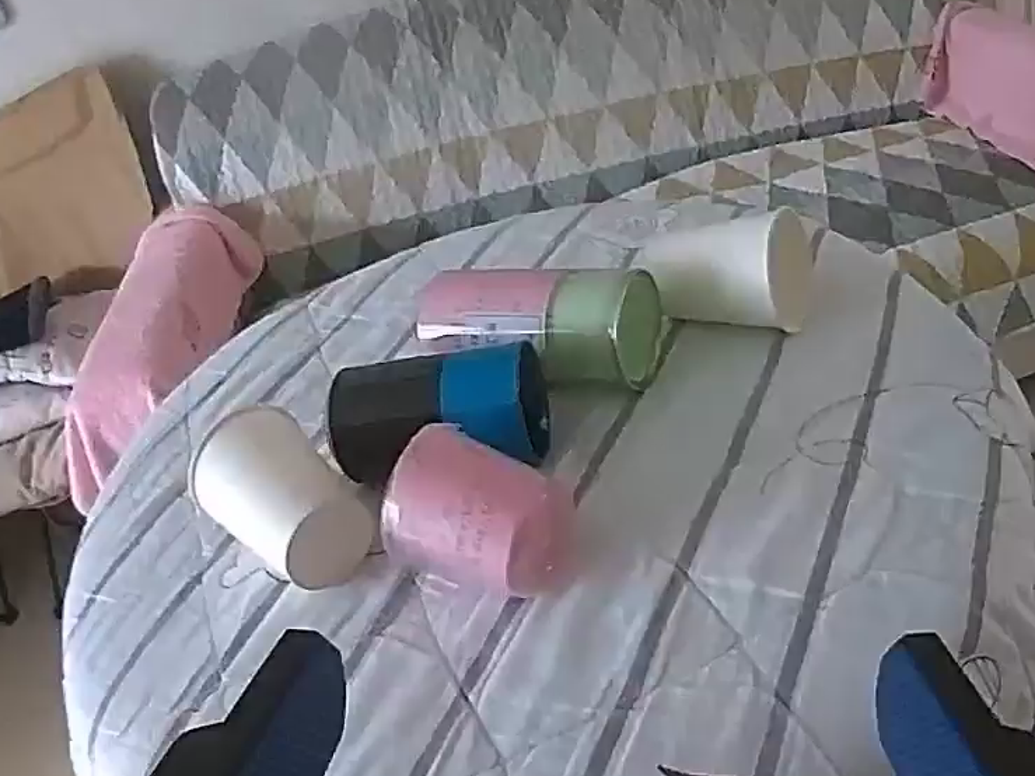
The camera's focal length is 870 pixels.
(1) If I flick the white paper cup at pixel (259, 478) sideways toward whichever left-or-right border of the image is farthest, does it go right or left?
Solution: Right.
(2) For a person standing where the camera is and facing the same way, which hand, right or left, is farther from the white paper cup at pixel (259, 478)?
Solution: Right.
